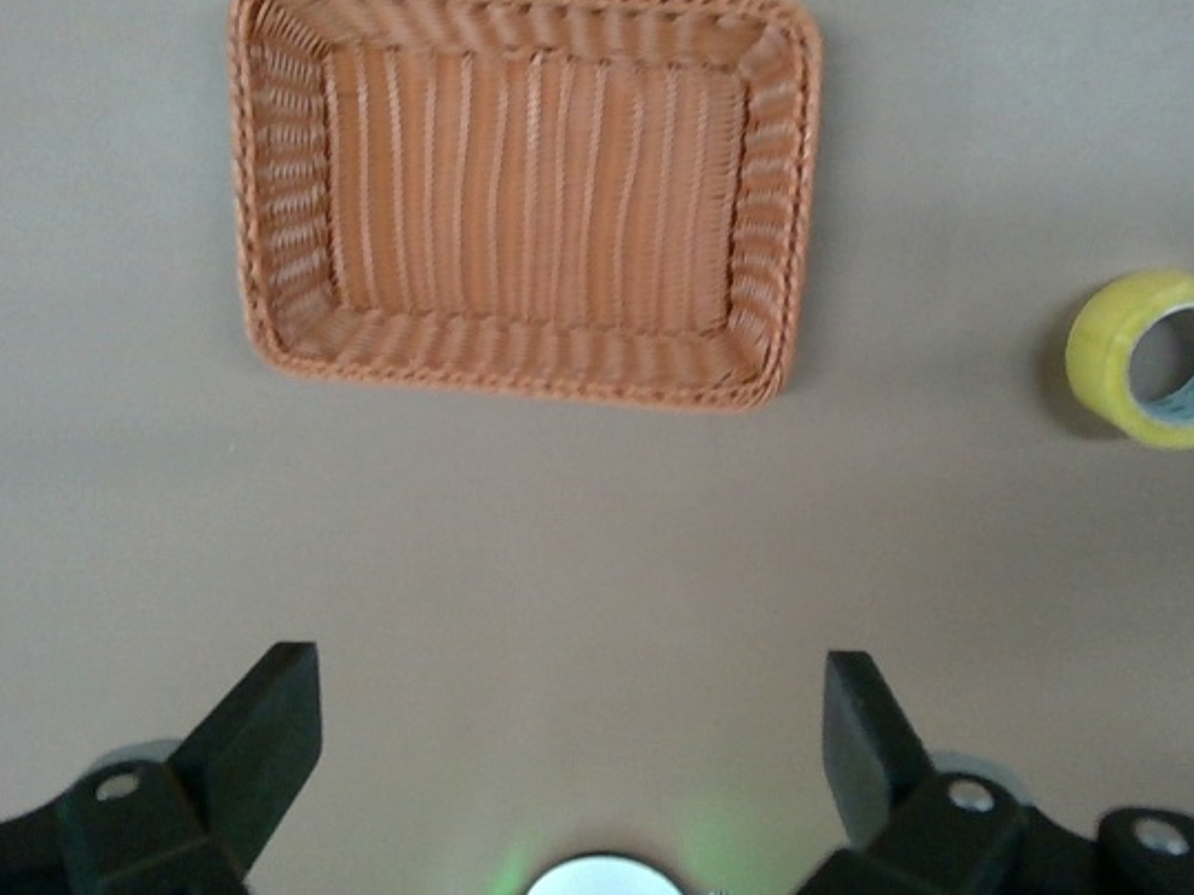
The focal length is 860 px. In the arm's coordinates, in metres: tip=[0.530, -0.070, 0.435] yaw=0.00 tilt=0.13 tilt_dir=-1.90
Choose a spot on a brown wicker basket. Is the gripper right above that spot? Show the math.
Brown wicker basket: pixel (519, 184)
Where the gripper would land: (640, 328)
Gap right in the picture ~ -0.078 m
Gap up in the picture ~ 0.097 m
Picture right, in the arm's axes = (cos(yaw), sin(yaw)) = (cos(0.00), sin(0.00)) = (1.000, 0.000)
Picture up, in the arm's axes = (-sin(yaw), cos(yaw)) = (0.000, 1.000)
Move = gap right * picture right + gap up * picture up = -0.078 * (1.000, 0.000) + 0.097 * (0.000, 1.000) = (-0.078, 0.097) m
Target = tip + move = (0.530, -0.070) + (-0.078, 0.097) = (0.452, 0.027) m
Distance to move = sqrt((-0.078)**2 + 0.097**2) = 0.124 m
Lined up (within 0.02 m)? 0.124 >= 0.02, so no
